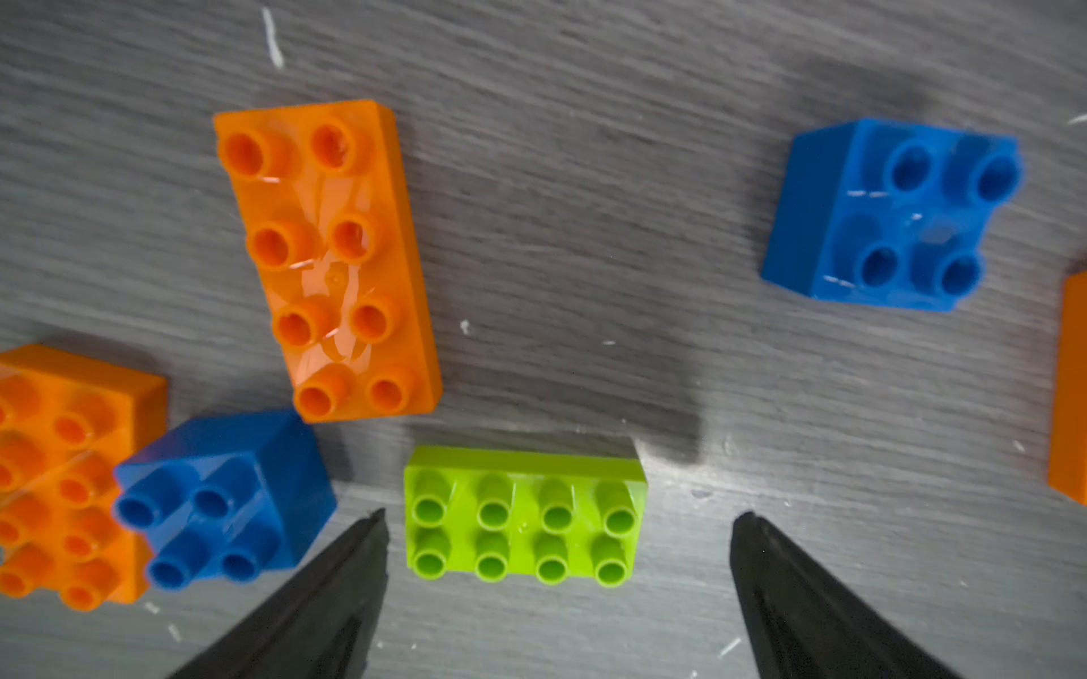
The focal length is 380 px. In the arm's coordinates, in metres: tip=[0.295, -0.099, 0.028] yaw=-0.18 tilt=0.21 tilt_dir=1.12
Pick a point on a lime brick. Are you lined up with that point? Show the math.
Lime brick: pixel (541, 515)
Going straight down, the gripper lands at: (552, 536)
Gap right in the picture ≈ -0.003 m
Gap up in the picture ≈ 0.008 m
Picture right, in the arm's axes = (cos(yaw), sin(yaw)) = (cos(-0.18), sin(-0.18)) = (0.984, -0.179)
Picture up, in the arm's axes = (-sin(yaw), cos(yaw)) = (0.179, 0.984)
Move = gap right * picture right + gap up * picture up = -0.003 * (0.984, -0.179) + 0.008 * (0.179, 0.984) = (-0.002, 0.008) m
New position = tip + move = (0.295, -0.099) + (-0.002, 0.008) = (0.293, -0.091) m
Length of the move = sqrt((-0.002)^2 + 0.008^2) = 0.008 m
Lined up (within 0.02 m)? 0.008 < 0.02, so yes
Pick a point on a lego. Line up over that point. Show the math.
Lego: pixel (892, 192)
Going straight down, the gripper lands at: (552, 536)
Gap right in the picture ≈ 0.061 m
Gap up in the picture ≈ 0.077 m
Picture right, in the arm's axes = (cos(yaw), sin(yaw)) = (cos(-0.18), sin(-0.18)) = (0.984, -0.179)
Picture up, in the arm's axes = (-sin(yaw), cos(yaw)) = (0.179, 0.984)
Move = gap right * picture right + gap up * picture up = 0.061 * (0.984, -0.179) + 0.077 * (0.179, 0.984) = (0.074, 0.065) m
New position = tip + move = (0.295, -0.099) + (0.074, 0.065) = (0.369, -0.034) m
Length of the move = sqrt(0.074^2 + 0.065^2) = 0.098 m
Already lined up (within 0.02 m)? 0.098 >= 0.02, so no
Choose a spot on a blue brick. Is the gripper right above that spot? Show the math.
Blue brick: pixel (228, 501)
Going straight down, the gripper lands at: (552, 536)
Gap right in the picture ≈ -0.069 m
Gap up in the picture ≈ 0.021 m
Picture right, in the arm's axes = (cos(yaw), sin(yaw)) = (cos(-0.18), sin(-0.18)) = (0.984, -0.179)
Picture up, in the arm's axes = (-sin(yaw), cos(yaw)) = (0.179, 0.984)
Move = gap right * picture right + gap up * picture up = -0.069 * (0.984, -0.179) + 0.021 * (0.179, 0.984) = (-0.064, 0.033) m
New position = tip + move = (0.295, -0.099) + (-0.064, 0.033) = (0.231, -0.066) m
Length of the move = sqrt((-0.064)^2 + 0.033^2) = 0.072 m
Lined up (within 0.02 m)? 0.072 >= 0.02, so no
